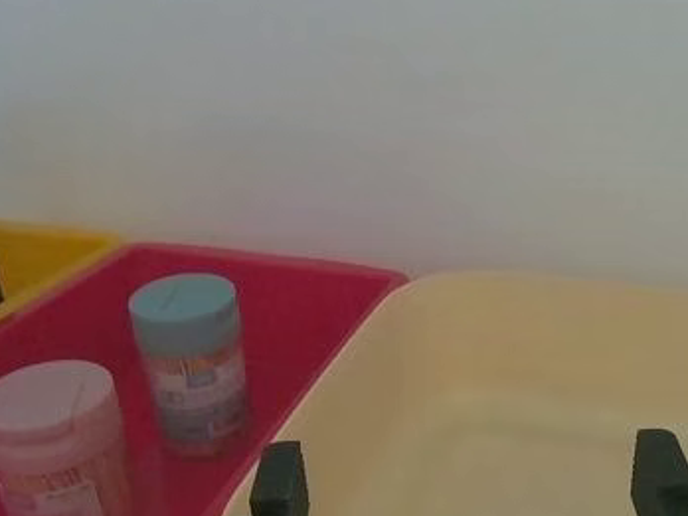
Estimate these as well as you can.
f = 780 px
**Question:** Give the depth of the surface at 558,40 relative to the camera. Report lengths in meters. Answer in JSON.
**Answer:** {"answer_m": 0.369}

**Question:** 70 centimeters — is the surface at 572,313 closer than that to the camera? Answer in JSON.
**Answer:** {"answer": true}

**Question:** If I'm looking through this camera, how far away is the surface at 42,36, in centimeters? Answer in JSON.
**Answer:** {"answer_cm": 49.7}

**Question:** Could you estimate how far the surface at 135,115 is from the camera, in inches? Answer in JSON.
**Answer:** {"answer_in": 19.4}

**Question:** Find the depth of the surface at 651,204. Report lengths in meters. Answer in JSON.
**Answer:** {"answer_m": 0.376}

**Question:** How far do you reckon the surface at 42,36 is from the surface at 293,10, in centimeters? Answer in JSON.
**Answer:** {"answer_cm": 16.9}

